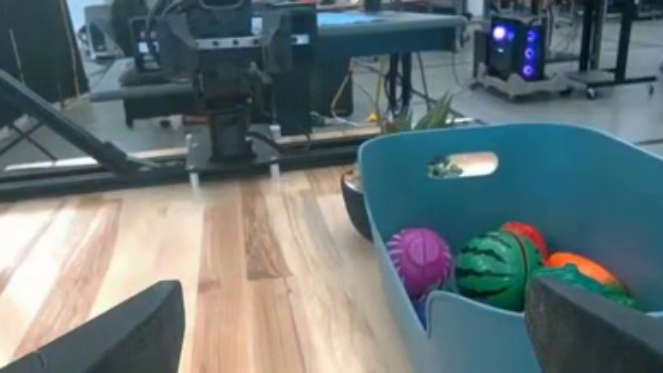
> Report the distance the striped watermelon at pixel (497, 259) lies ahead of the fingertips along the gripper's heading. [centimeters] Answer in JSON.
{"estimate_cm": 25.0}
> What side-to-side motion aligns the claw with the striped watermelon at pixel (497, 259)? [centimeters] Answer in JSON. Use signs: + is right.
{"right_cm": 12.2}
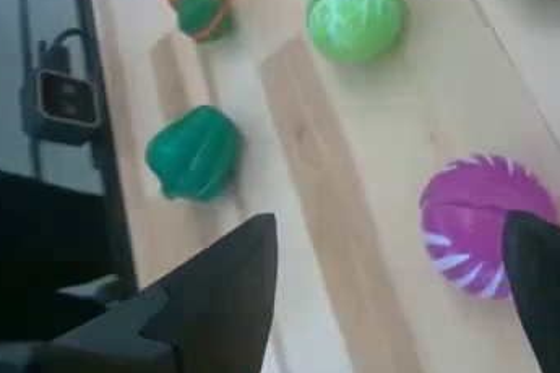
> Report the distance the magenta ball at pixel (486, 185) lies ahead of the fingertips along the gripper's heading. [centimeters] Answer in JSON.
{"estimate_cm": 7.8}
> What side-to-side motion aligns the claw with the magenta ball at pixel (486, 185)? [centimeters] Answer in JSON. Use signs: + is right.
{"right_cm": 4.2}
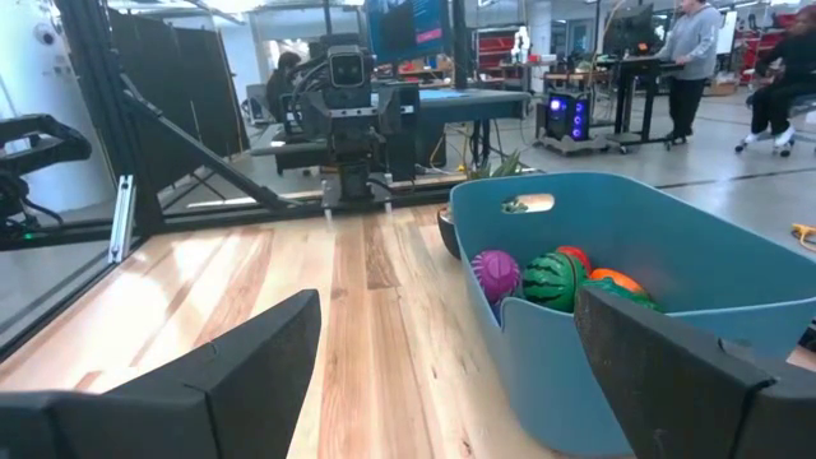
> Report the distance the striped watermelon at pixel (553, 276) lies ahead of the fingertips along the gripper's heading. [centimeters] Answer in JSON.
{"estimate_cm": 24.8}
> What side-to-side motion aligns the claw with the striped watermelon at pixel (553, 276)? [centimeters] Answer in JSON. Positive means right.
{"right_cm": 12.1}
